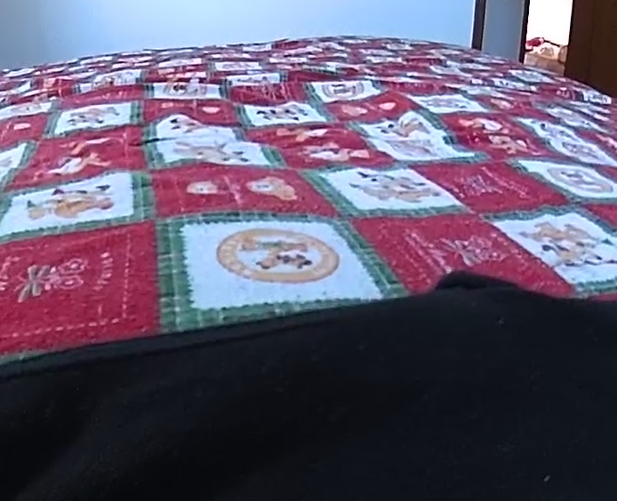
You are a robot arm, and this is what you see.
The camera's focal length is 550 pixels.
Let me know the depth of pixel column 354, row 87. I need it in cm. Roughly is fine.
66 centimeters
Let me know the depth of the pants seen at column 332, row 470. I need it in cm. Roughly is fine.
12 centimeters
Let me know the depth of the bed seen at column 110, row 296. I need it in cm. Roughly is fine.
19 centimeters
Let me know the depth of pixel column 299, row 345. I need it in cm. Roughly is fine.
15 centimeters
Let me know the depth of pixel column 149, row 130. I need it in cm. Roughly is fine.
45 centimeters
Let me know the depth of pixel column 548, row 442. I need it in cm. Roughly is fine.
13 centimeters
